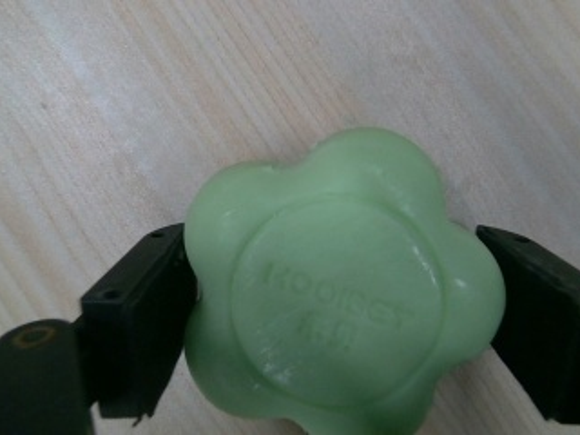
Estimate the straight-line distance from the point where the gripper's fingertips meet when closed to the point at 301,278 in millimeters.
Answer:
48

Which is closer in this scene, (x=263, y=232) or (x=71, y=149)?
(x=263, y=232)

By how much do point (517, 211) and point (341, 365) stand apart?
0.068 meters

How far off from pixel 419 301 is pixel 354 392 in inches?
0.75

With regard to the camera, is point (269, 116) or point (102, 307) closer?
point (102, 307)

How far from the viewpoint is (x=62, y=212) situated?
0.107 m

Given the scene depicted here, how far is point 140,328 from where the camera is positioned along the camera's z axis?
2.54 inches

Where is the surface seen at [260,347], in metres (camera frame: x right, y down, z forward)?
(-0.005, 0.022, 0.067)

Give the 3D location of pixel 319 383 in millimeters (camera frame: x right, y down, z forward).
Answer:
(5, 28, 67)

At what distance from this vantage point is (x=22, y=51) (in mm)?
103

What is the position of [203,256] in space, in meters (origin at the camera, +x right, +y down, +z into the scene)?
(-0.015, 0.007, 0.070)

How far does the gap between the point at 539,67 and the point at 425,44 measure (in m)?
0.030

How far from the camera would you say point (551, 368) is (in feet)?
0.222

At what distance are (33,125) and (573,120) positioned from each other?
141mm

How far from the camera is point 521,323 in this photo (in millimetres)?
75

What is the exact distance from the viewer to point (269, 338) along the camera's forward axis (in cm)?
6.7

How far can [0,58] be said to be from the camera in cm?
10.4

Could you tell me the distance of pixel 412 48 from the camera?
100 mm

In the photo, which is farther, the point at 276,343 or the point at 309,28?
the point at 309,28

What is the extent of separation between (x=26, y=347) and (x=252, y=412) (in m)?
0.039

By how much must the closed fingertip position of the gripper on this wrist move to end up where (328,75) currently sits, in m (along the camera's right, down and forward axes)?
(0.000, -0.043, -0.011)

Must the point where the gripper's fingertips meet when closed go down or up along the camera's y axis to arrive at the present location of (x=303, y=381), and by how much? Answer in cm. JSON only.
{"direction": "down", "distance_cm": 2.1}

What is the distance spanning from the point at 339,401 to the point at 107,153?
8.4 cm

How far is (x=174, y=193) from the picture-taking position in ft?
0.345

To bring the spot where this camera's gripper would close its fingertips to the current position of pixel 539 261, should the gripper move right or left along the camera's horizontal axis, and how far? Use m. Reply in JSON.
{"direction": "right", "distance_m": 0.037}
